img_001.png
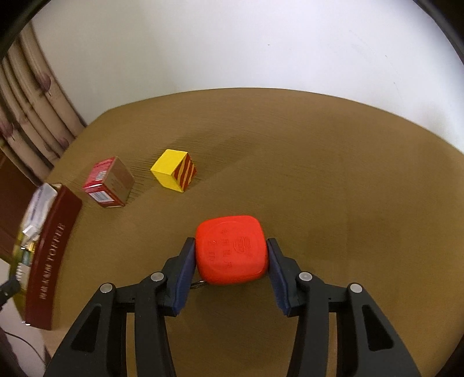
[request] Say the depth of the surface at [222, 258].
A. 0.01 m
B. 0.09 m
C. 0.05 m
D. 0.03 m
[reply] B.
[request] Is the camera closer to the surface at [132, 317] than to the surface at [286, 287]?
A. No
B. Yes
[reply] A.
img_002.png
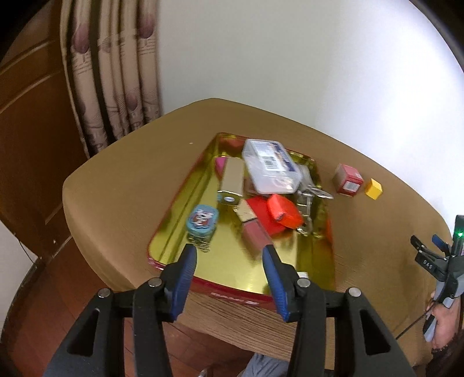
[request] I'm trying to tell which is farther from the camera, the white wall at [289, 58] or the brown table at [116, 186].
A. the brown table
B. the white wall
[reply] B.
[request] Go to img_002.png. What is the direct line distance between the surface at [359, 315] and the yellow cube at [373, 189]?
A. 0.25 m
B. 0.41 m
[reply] B.
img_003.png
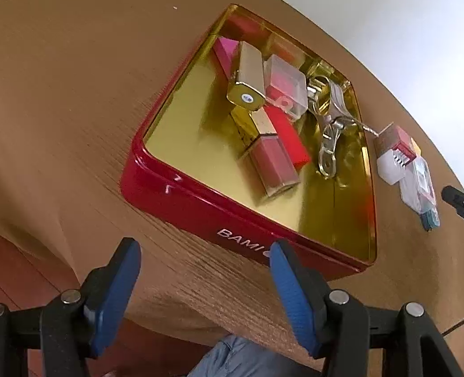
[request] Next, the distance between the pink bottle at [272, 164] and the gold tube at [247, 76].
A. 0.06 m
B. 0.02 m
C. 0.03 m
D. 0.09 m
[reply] D.
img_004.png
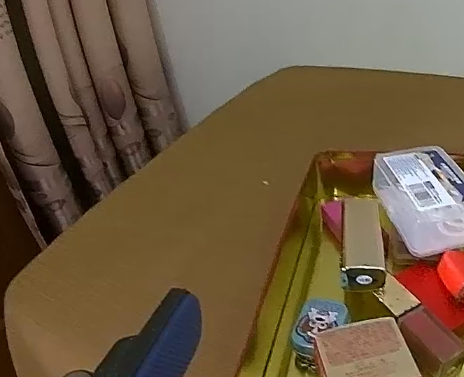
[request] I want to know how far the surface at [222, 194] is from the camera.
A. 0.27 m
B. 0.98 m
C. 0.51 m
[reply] C.
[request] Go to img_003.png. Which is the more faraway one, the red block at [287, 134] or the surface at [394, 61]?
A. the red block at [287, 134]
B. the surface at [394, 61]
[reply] B.
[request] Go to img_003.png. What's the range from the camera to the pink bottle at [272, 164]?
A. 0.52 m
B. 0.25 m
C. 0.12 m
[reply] B.
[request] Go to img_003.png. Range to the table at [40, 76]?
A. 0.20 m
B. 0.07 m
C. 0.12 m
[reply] A.
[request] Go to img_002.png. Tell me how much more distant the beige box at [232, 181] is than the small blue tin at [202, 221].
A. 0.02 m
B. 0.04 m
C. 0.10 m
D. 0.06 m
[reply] B.
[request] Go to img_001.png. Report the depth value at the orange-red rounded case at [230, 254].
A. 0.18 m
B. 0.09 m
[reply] B.
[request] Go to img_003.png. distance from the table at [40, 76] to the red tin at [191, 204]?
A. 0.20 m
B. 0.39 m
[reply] A.
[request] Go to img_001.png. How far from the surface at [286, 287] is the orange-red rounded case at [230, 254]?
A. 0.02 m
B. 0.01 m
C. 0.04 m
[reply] C.
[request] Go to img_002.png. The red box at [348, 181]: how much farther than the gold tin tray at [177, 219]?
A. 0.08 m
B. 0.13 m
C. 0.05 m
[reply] A.
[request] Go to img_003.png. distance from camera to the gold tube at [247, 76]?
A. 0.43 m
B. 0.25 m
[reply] B.
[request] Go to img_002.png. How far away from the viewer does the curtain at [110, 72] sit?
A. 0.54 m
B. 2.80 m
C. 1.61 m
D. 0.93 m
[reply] A.
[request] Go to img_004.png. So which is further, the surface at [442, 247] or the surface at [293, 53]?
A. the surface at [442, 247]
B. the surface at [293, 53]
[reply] B.
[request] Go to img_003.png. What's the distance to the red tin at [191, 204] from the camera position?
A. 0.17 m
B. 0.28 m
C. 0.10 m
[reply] A.
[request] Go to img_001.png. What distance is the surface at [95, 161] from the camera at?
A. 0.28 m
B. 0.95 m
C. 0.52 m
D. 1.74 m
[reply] A.
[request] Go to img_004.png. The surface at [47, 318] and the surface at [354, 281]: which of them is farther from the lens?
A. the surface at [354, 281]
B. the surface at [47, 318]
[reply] B.
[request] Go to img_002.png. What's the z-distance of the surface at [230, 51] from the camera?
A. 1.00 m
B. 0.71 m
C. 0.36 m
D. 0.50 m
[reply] D.
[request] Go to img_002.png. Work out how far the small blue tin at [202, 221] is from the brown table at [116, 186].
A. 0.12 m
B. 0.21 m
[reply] B.
